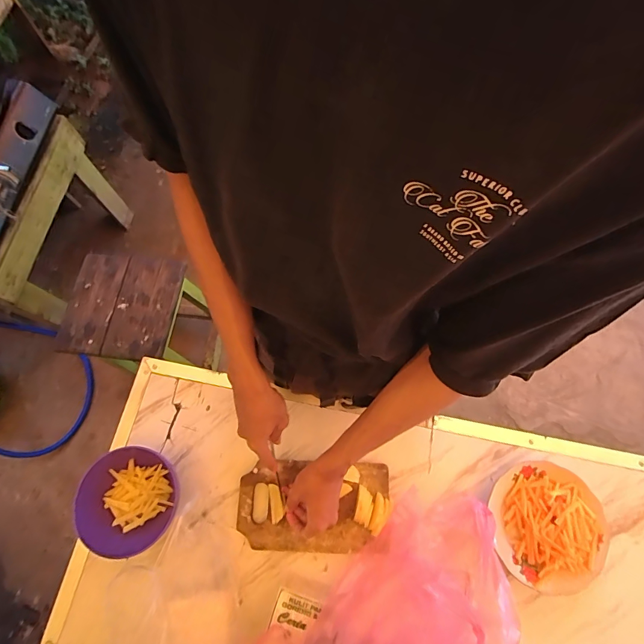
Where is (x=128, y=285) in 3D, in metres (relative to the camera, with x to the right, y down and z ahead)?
(-0.536, -0.101, 1.021)

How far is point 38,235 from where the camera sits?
45.10 inches

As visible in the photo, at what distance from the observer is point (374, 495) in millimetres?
601

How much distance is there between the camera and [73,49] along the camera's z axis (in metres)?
1.964

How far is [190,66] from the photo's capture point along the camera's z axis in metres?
0.227

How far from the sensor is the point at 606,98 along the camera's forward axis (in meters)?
0.151

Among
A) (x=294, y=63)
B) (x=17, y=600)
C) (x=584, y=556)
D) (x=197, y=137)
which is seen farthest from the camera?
(x=17, y=600)

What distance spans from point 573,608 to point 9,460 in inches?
67.86

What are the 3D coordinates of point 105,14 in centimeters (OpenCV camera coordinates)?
(-14.4, -20.5, 24.5)

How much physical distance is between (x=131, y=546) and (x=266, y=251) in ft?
1.716

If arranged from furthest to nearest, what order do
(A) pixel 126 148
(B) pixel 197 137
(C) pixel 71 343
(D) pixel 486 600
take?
(A) pixel 126 148
(C) pixel 71 343
(D) pixel 486 600
(B) pixel 197 137

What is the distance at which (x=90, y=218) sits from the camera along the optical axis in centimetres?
169.1

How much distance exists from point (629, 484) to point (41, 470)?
5.567 ft

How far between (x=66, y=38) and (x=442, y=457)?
2753 millimetres

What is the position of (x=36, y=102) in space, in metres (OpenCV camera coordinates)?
(-0.860, -0.661, 1.110)

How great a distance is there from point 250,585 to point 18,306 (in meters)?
1.107

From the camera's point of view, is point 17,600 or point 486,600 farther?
point 17,600

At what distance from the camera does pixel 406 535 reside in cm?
56.3

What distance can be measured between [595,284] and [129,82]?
0.367 metres

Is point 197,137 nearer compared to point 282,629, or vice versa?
point 197,137

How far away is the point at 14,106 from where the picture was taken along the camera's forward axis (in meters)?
1.063

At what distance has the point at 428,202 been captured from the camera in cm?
21.7
